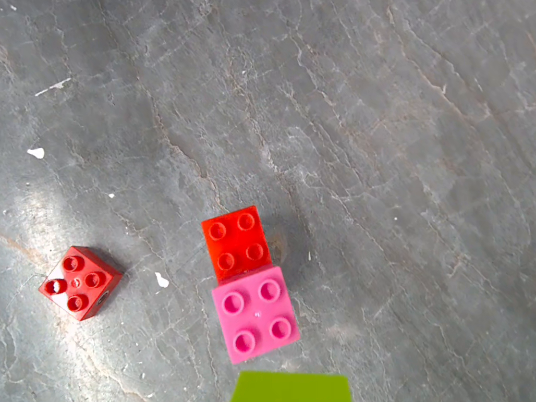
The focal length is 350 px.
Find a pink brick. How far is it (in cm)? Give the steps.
Pixel: (254, 308)
Endpoints: (243, 276), (267, 351)
Size in the image = sqrt((267 - 243)^2 + (351 - 276)^2) = 79 px
Actual size: about 3.2 cm
Depth = focal length * actual size / size in the image = 350 * 3.2 / 79 = 14.2 cm
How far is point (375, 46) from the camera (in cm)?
27.6
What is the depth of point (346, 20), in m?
0.275
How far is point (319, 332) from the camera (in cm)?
25.2
